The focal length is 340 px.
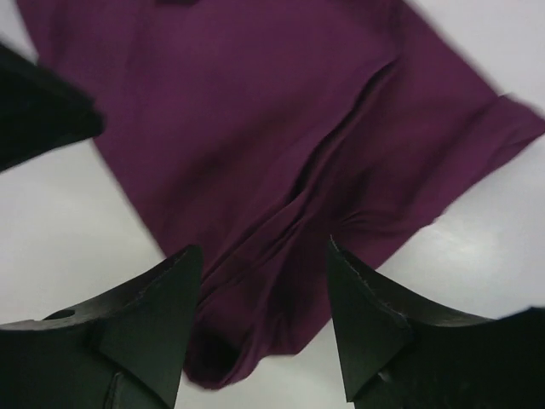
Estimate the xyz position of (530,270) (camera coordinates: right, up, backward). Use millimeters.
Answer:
(191, -47, -248)

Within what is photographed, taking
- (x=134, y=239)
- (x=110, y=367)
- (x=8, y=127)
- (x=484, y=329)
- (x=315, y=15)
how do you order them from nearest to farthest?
(x=484, y=329)
(x=110, y=367)
(x=8, y=127)
(x=315, y=15)
(x=134, y=239)

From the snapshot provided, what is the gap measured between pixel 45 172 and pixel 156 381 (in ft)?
0.990

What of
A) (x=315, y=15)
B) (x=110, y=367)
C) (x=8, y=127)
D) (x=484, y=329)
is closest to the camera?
(x=484, y=329)

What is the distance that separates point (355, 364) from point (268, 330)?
158mm

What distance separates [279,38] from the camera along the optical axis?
24.4cm

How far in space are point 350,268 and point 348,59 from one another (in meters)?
0.178

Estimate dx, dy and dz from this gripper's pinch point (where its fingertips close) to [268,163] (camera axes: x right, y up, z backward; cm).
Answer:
(0.1, 5.1, -9.8)

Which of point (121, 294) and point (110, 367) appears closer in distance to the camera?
point (110, 367)

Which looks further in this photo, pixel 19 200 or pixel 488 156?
pixel 19 200

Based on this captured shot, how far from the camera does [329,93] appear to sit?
23.5cm

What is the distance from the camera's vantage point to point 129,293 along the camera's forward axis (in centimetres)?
9.0

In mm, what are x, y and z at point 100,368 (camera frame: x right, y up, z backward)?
(-33, -31, -64)

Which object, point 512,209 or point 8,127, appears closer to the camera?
point 8,127

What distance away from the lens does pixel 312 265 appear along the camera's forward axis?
24.1cm

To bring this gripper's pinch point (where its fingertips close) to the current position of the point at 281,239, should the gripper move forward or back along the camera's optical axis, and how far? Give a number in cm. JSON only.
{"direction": "forward", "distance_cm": 8.8}

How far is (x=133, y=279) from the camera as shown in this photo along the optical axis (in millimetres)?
101

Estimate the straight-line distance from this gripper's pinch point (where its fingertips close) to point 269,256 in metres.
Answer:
0.091

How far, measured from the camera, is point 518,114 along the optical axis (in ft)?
0.689

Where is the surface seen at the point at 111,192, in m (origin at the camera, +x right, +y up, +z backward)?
(-0.149, 0.013, -0.305)

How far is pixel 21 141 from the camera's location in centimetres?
14.8

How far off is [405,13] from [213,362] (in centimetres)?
28.7

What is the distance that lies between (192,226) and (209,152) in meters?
0.060

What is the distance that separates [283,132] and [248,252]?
90 millimetres

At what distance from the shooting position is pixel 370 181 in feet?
0.767

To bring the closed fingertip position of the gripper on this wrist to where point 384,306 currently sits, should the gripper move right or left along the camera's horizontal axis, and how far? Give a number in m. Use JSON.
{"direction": "right", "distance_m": 0.031}

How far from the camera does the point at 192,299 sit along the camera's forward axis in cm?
13.2
